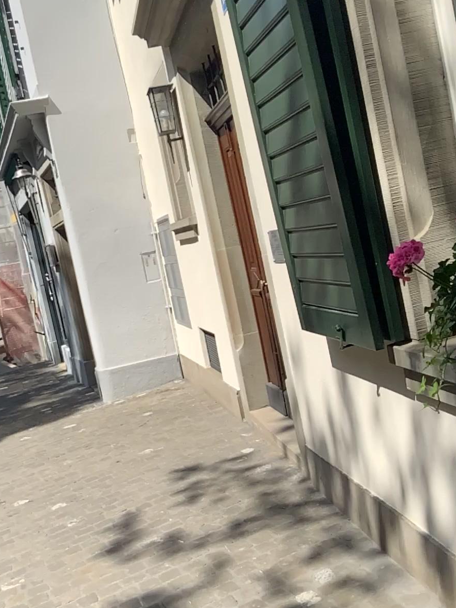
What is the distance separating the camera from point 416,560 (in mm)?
2759

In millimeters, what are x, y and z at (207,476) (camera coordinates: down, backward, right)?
(965, -4587, -112)

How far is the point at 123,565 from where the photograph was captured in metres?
3.63

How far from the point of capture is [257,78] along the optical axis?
283 centimetres

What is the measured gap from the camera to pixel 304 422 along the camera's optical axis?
13.5ft

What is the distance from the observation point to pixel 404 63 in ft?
7.68

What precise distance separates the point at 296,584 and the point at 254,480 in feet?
4.32

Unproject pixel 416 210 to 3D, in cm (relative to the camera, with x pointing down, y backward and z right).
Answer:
(-27, -239, 54)

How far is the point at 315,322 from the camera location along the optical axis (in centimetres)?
300

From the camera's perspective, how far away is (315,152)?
8.38 feet

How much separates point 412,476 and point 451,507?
0.28 meters

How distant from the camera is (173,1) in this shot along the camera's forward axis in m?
4.50

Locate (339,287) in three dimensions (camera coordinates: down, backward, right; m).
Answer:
(-0.05, -2.67, 0.36)

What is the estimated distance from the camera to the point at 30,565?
387 cm
